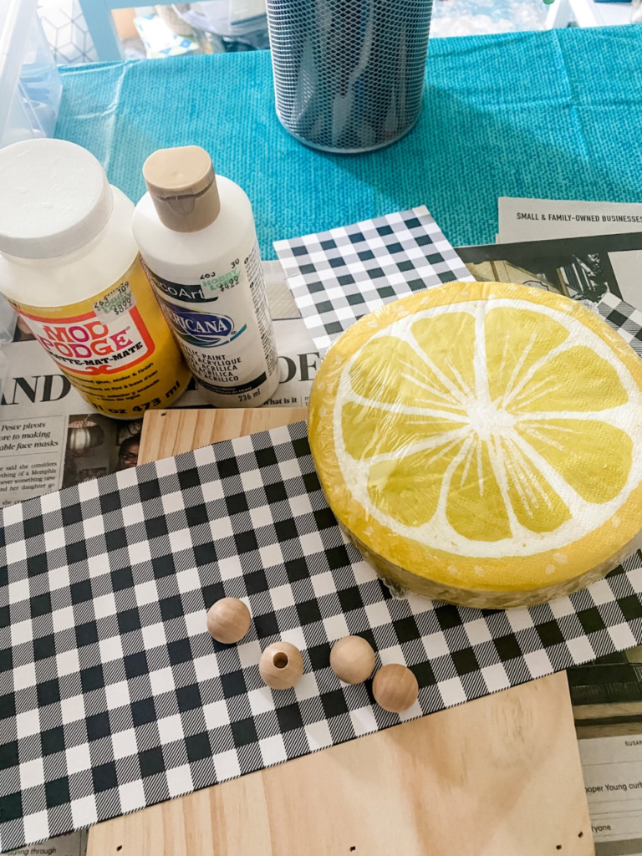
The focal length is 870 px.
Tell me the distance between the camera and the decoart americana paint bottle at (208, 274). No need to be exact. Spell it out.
forty-four centimetres
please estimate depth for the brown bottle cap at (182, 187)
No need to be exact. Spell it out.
forty-one centimetres
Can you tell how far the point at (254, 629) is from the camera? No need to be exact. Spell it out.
forty-eight centimetres
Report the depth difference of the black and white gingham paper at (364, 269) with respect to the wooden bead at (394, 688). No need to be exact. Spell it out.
twenty centimetres
